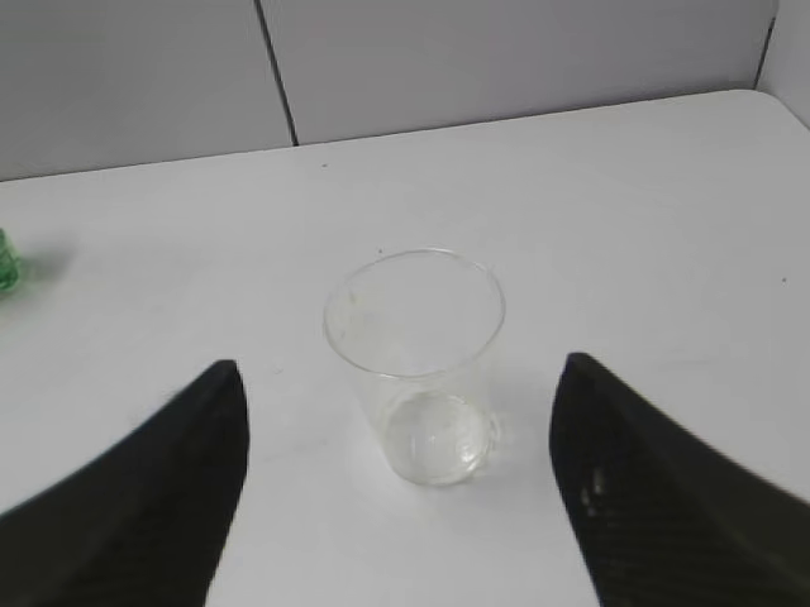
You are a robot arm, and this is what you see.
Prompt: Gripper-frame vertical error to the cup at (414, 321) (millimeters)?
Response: down 70 mm

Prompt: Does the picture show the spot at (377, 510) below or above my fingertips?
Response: below

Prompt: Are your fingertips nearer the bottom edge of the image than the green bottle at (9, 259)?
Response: yes

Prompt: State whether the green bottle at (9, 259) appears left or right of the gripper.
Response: left

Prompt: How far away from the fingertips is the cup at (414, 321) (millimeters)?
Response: 181 mm

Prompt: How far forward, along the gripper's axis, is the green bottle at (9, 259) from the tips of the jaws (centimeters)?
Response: 31.1 cm

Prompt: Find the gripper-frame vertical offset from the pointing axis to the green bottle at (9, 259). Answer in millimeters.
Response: down 94 mm

